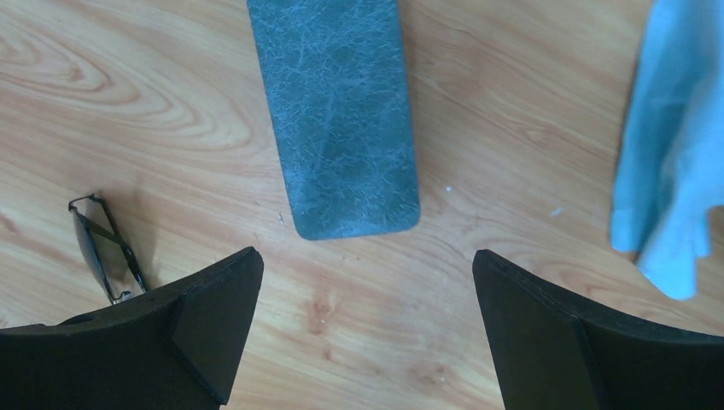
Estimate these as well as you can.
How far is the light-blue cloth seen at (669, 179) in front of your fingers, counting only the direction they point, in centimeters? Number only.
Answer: 5.0
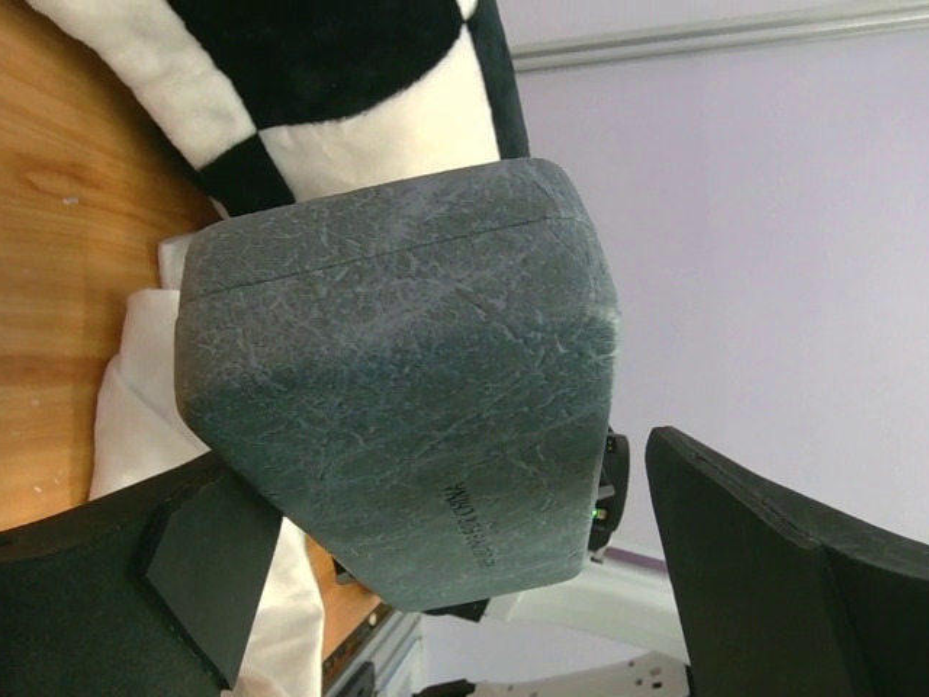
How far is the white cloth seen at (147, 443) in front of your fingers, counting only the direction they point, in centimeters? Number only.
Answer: 8.2
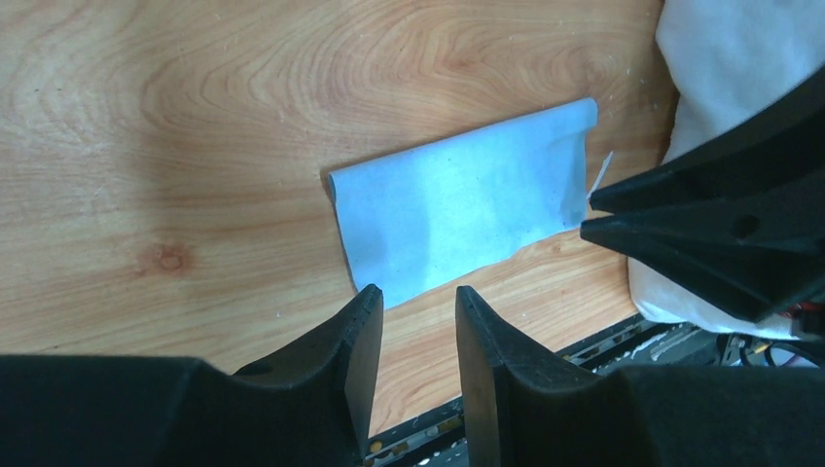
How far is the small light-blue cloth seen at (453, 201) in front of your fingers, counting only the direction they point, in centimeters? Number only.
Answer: 5.0
